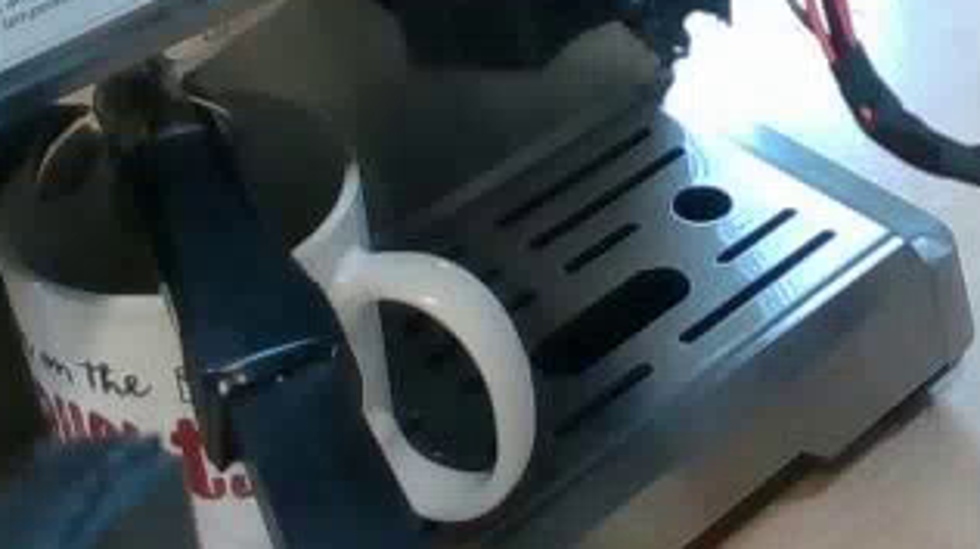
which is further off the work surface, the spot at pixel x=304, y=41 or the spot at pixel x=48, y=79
the spot at pixel x=48, y=79
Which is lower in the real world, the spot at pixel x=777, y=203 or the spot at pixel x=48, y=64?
the spot at pixel x=777, y=203
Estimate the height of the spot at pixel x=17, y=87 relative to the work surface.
~231 millimetres
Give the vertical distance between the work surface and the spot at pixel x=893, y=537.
~0 millimetres
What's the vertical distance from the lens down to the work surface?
~412 millimetres
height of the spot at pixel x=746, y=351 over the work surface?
~55 millimetres
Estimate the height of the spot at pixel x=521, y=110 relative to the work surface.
~74 millimetres
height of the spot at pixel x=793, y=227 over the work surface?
~56 millimetres
